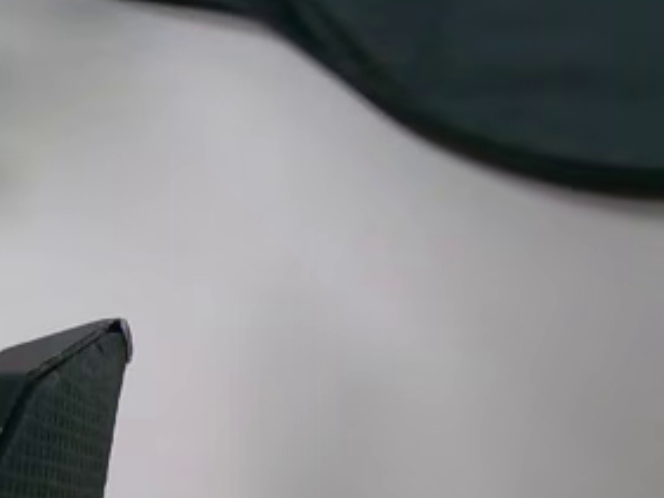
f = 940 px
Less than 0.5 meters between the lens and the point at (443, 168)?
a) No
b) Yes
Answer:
b)
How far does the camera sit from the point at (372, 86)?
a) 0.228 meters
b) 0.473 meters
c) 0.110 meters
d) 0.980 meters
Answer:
a)
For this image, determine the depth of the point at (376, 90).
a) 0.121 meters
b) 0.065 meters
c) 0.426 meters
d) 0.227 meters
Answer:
d)
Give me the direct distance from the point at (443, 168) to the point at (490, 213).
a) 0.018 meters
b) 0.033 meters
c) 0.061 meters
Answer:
a)
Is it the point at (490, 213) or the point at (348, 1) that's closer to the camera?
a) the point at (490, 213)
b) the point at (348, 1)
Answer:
a)
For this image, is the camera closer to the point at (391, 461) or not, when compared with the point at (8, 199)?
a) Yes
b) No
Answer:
a)
